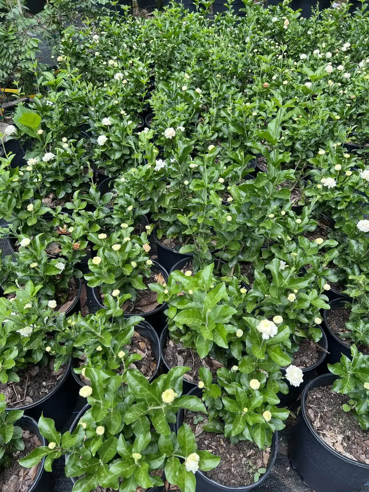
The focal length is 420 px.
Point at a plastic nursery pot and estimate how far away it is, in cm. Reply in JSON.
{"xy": [220, 487], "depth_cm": 97.2}
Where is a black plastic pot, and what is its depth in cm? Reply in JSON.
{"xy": [143, 332], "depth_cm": 130.1}
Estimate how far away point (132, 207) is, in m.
1.385
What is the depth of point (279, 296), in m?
1.101
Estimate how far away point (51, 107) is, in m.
1.707
